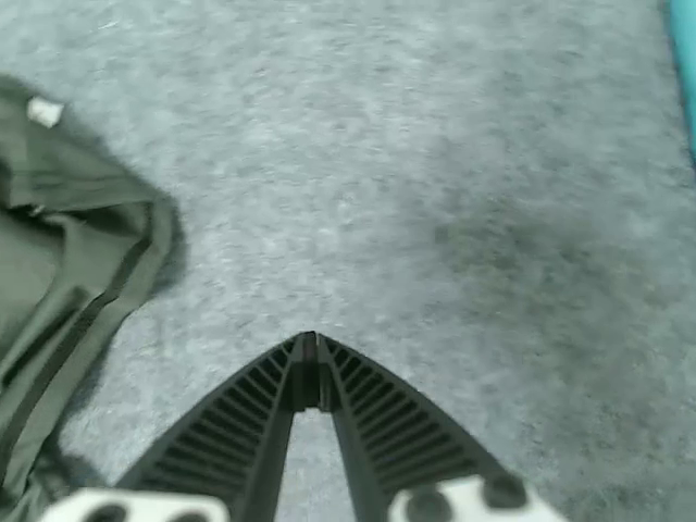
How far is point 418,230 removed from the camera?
0.24m

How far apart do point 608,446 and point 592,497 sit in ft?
0.08

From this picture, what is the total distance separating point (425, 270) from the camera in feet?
0.78

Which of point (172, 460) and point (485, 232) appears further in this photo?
point (485, 232)

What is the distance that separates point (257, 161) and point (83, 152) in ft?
0.29

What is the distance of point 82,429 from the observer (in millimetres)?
246

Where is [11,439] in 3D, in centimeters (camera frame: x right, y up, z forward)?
(-15.2, -8.1, 22.3)

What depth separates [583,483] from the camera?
217 mm

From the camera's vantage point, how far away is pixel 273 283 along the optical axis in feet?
0.80

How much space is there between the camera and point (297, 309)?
0.791ft

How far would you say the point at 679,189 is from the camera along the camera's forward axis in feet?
0.74

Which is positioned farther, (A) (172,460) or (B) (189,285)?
(B) (189,285)

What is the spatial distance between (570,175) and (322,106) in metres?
0.13

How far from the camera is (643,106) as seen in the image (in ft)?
0.77

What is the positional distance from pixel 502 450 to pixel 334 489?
0.258ft

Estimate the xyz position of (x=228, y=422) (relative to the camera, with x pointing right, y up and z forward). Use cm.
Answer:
(-2.3, -3.1, 9.6)

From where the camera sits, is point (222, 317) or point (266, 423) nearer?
point (266, 423)

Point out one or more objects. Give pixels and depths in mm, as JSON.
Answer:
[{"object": "crumpled olive shirt", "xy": [54, 251], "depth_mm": 228}]
